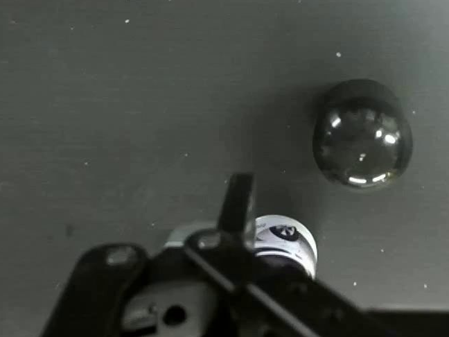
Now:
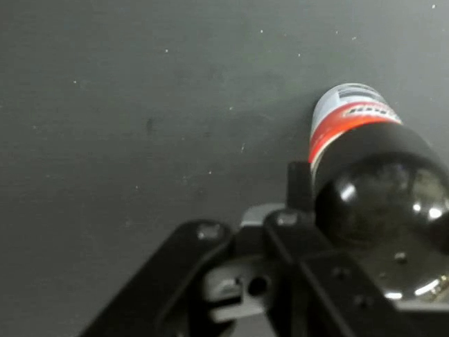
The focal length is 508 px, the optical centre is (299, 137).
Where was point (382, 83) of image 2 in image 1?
[310, 216]
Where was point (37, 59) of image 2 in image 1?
out of view
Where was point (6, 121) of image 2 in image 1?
out of view
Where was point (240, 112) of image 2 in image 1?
[162, 228]
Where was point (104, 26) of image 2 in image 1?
[20, 132]
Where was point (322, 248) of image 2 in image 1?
on the gripper
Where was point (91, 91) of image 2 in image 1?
[8, 193]
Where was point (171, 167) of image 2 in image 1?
hidden
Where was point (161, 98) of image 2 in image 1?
[81, 206]
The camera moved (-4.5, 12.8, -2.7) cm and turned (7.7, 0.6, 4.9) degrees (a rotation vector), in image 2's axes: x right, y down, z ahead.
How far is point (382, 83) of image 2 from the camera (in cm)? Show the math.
In image 1: (310, 216)
Lens distortion: small
With the camera's turn undone = (310, 216) rotated by (-7.7, -0.6, -4.9) degrees = (315, 287)
Parallax in y = 287 - 83 = 204 px
Pixels from centre = 287 - 137 = 150 px
Depth = (focal length * move down - pixels from centre * move ahead) / parallax = (508 * 12.8 - 150 * (-2.7)) / 204 = (6502.4 - (-405)) / 204 = 6907.4 / 204 = 33.9 cm
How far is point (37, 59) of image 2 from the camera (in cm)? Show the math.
In image 1: out of view, so can't triangulate
Estimated depth ~ 34.4 cm
